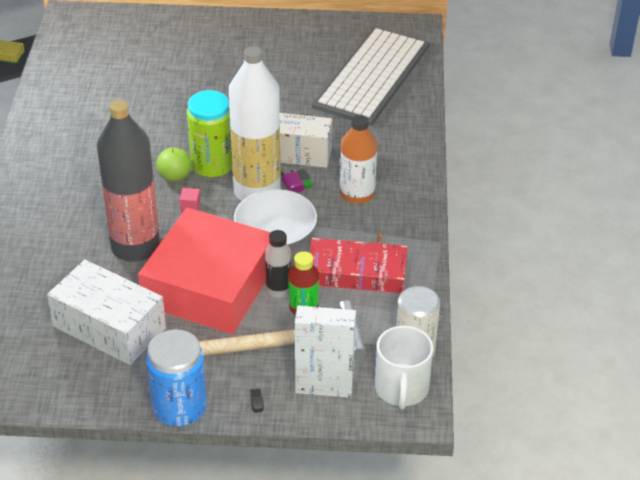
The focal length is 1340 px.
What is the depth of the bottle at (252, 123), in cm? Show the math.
Physical size: about 8.4 cm
Opposite edges: (231, 124), (279, 122)
Size in pixels = sqrt((279 - 231)^2 + (124 - 122)^2) = 48 px
Distance = focal length * physical size / size in pixels = 1340 * 8.4 / 48 = 234.5 cm
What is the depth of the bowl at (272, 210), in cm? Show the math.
Physical size: about 13.9 cm
Opposite edges: (245, 198), (312, 228)
Size in pixels = sqrt((312 - 245)^2 + (228 - 198)^2) = 73 px
Distance = focal length * physical size / size in pixels = 1340 * 13.9 / 73 = 255.2 cm
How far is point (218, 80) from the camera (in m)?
2.733
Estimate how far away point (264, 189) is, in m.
2.437
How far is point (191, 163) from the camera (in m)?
2.517
